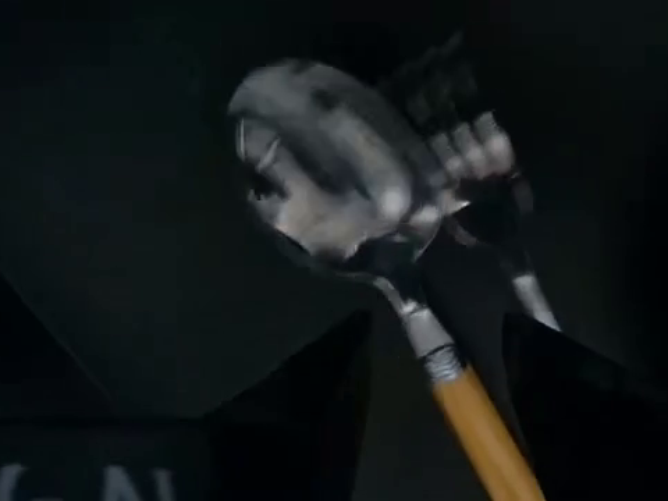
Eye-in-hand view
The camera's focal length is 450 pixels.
The distance from the camera to the handle at (476, 426) comes out to 5.5 inches.
Measured in the wrist cam image, the handle at (476, 426)'s vertical distance from the end effector's aim line is 1.7 inches down.
The handle at (476, 426) lies to the gripper's right.
